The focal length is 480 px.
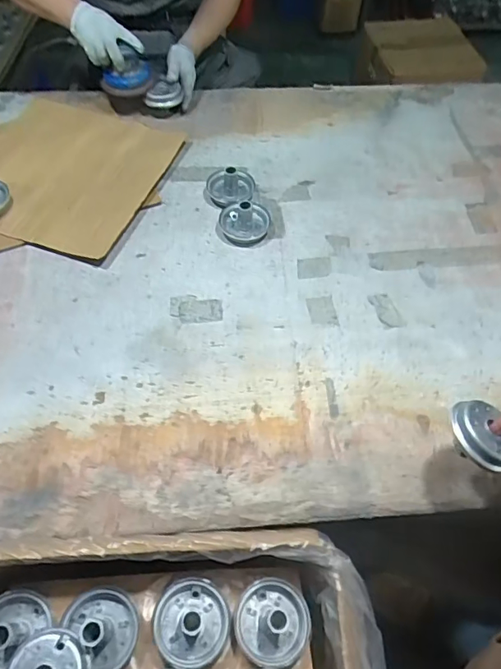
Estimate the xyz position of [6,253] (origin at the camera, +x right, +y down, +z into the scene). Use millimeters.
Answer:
(-458, -152, 897)

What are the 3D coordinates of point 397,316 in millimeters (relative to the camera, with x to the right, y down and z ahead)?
(252, -32, 821)

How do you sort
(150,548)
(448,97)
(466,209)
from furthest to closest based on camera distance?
(448,97) > (466,209) > (150,548)

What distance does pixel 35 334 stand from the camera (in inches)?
31.06

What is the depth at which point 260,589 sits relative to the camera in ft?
2.039

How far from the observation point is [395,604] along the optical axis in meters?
1.153

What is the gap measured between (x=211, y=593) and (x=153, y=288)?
0.486m

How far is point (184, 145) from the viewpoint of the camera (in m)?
1.115

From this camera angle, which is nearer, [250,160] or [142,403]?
[142,403]

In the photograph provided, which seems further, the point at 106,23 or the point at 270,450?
the point at 106,23

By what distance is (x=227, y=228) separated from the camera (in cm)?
90.9

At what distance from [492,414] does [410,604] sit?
0.785 m

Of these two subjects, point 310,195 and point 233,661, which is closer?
point 233,661

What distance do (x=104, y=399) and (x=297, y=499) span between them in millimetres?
318

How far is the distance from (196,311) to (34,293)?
0.291 meters

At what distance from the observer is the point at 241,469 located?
0.660 metres

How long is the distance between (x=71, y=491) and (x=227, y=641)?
27.5cm

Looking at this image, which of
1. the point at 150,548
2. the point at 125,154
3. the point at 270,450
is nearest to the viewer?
the point at 150,548

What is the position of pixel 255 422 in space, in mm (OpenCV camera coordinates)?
(7, 128, 698)

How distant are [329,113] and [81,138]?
60.4 centimetres

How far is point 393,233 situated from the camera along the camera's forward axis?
3.036 ft

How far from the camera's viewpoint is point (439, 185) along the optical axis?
1.056 m

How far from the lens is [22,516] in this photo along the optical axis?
0.623m
